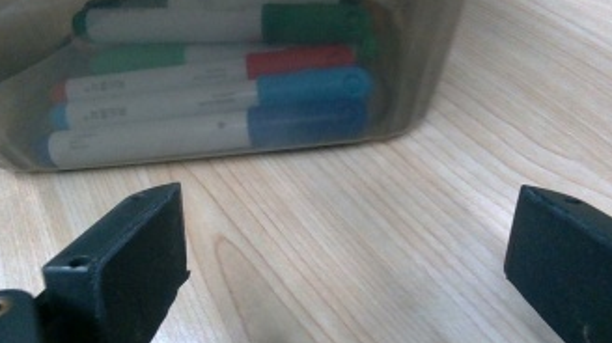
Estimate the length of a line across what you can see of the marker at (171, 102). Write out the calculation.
Real span ≈ 13.3 cm
Endpoints: (50, 116), (369, 80)
Span in pixels = √((369 - 50)² + (116 - 80)²) = 321 px
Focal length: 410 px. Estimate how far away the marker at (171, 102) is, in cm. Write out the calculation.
Depth = focal length · real span / span in pixels = 410 · 13.3 / 321 = 17.0 cm
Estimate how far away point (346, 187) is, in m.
0.159
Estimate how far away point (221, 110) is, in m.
0.162
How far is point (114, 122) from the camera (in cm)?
16.6
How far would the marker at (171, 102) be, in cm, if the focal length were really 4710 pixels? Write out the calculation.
Depth = focal length · real span / span in pixels = 4710 · 13.3 / 321 = 195.1 cm
